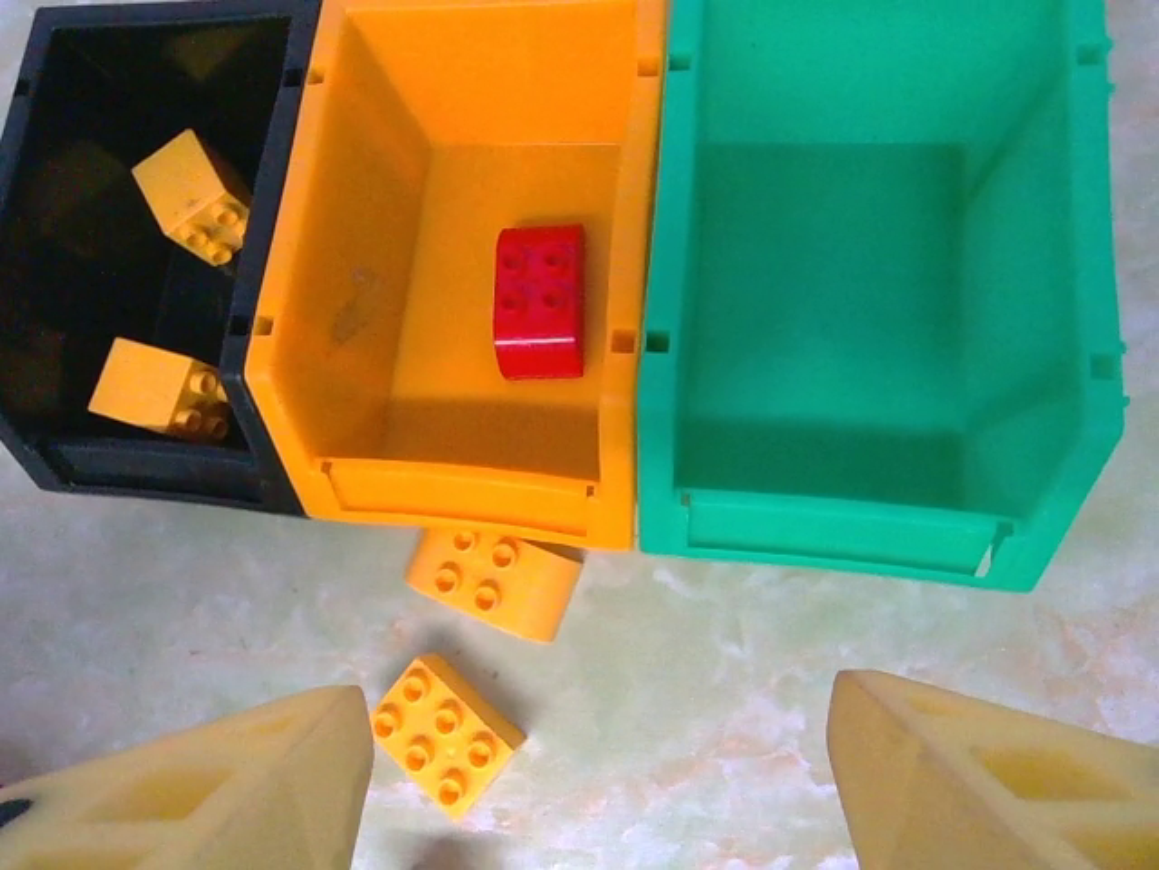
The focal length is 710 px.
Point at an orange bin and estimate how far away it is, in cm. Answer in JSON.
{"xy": [460, 118], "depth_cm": 28.7}
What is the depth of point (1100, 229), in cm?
18.2
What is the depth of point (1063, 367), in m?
0.18
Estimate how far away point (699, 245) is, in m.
0.27
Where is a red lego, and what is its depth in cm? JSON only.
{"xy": [536, 258], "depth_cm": 27.0}
